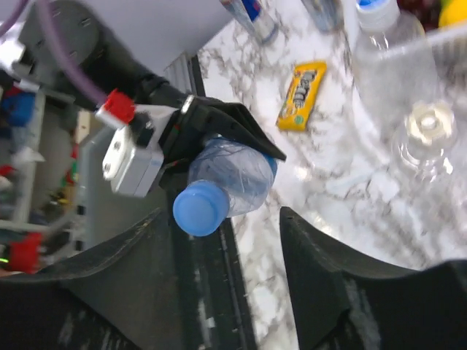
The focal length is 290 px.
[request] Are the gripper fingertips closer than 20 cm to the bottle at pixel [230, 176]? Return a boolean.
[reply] true
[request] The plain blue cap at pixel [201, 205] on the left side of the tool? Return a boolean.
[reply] true
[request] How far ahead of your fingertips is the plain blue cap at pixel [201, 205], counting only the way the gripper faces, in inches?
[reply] Roughly 0.7 in.
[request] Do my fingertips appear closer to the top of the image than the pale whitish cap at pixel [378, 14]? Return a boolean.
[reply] False.
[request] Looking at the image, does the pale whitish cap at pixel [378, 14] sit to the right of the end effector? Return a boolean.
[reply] true
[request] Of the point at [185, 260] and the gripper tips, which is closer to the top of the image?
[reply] The gripper tips are nearer the top of the image than the point at [185, 260].
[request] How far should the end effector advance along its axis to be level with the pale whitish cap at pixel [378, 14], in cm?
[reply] Roughly 17.4 cm ahead of the tips.
